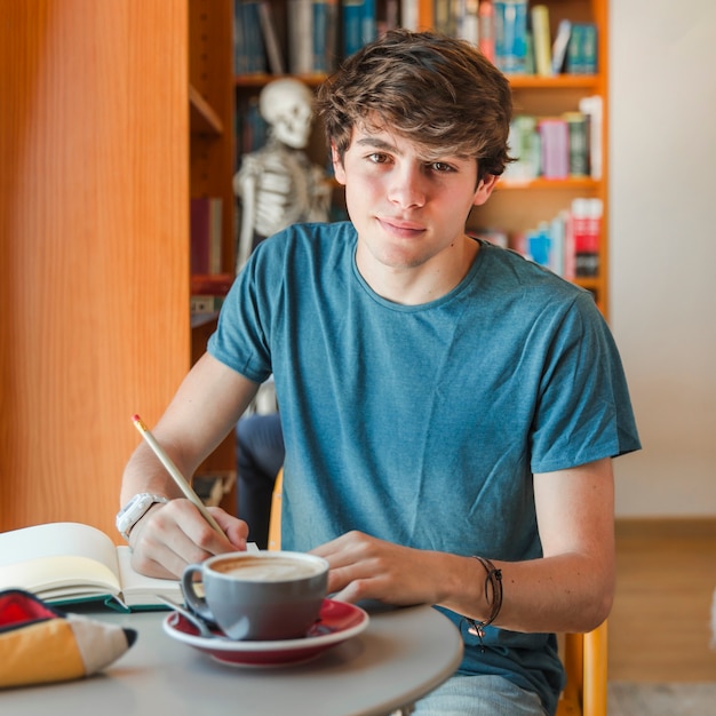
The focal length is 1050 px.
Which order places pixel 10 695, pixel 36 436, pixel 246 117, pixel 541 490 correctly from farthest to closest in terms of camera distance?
pixel 246 117 > pixel 36 436 > pixel 541 490 > pixel 10 695

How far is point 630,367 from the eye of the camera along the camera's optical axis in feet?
15.2

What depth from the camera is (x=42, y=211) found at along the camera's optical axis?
1.75 m

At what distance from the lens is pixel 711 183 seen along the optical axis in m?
4.55

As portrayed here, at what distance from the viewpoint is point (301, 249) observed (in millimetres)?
1457

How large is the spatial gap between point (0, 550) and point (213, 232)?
1.62 metres

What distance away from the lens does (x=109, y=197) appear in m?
1.76

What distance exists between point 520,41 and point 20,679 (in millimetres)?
4134

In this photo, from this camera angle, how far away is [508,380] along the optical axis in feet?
4.21

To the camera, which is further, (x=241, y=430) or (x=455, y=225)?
(x=241, y=430)

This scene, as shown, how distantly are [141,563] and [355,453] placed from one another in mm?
394

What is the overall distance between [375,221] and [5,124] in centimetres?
78

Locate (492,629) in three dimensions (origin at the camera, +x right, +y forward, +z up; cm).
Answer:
(16, 122, -32)

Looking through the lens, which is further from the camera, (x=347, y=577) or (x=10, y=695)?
(x=347, y=577)

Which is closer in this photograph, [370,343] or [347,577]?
[347,577]

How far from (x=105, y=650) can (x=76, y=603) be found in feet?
0.65

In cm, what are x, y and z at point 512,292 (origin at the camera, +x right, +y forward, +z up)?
(19, 132, 8)

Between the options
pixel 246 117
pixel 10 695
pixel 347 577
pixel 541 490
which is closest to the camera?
pixel 10 695

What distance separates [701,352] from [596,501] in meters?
3.66

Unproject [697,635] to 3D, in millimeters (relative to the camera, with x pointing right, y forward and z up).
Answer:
(1029, 3184, -842)

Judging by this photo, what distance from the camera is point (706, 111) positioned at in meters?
4.53

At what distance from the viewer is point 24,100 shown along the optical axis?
1.73 metres

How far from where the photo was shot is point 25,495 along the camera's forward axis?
5.86 ft
